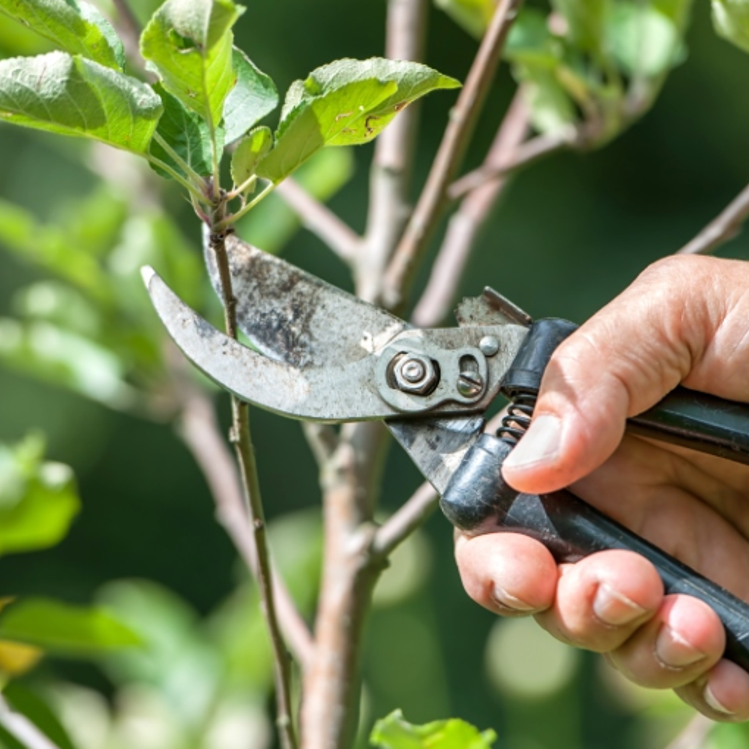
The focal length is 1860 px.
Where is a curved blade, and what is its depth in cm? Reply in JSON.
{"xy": [268, 372], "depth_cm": 43.9}
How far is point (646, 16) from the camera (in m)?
0.580
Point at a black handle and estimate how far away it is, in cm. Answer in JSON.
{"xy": [736, 616], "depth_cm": 43.1}
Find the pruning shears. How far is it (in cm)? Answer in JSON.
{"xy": [467, 460], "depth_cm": 45.5}
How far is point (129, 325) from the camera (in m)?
0.617
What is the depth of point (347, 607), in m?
0.496
